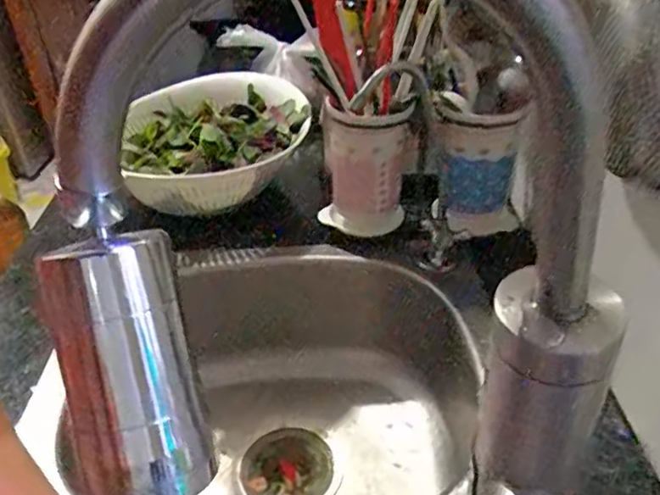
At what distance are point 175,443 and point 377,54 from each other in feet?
1.535

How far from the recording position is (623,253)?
0.393m

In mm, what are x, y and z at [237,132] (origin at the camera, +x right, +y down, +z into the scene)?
(-109, -136, 716)

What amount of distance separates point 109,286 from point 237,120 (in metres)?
0.542

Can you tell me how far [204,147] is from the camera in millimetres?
698

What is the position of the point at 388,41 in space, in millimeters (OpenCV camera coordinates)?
(57, -201, 586)

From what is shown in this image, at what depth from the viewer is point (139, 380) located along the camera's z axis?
224 mm

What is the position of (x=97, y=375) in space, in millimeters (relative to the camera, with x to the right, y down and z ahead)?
(-84, 46, 218)

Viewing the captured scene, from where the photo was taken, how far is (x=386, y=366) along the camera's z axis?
0.655m

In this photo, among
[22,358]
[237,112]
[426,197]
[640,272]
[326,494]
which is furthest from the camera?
[237,112]

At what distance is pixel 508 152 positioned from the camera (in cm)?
56.6

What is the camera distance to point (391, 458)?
60.9 cm

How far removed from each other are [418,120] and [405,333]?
0.222 meters

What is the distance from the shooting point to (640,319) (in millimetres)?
454

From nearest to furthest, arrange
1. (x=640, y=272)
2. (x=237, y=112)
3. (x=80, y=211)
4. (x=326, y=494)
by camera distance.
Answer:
(x=80, y=211), (x=640, y=272), (x=326, y=494), (x=237, y=112)

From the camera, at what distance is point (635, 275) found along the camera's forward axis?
40.8cm

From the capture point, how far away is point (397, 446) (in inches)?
24.35

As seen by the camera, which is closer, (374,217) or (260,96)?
(374,217)

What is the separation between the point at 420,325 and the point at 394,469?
145 millimetres

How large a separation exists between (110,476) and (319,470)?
430mm

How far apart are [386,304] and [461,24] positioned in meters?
0.285

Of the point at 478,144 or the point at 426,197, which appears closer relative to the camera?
the point at 478,144
